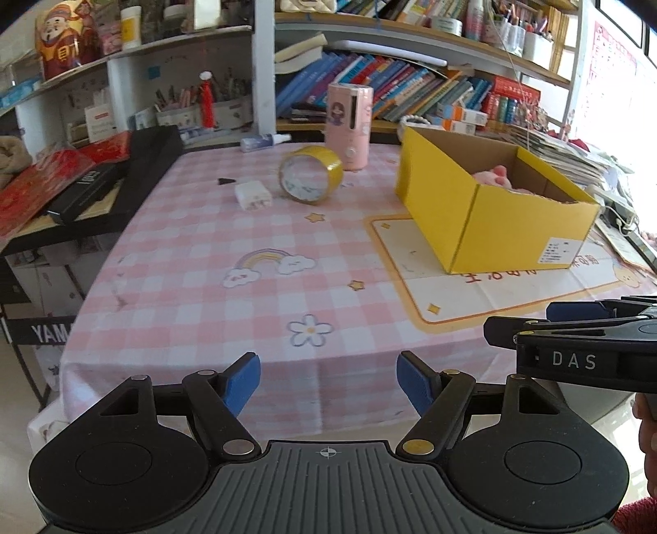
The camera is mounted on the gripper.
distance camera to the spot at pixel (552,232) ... 0.32 metres.
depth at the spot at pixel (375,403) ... 0.31 metres.
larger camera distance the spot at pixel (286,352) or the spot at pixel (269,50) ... The spot at pixel (269,50).
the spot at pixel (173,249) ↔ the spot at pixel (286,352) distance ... 0.22 metres.
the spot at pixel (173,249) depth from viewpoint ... 0.36 metres.
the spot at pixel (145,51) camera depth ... 0.57 metres.
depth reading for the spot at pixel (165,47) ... 0.59 metres.
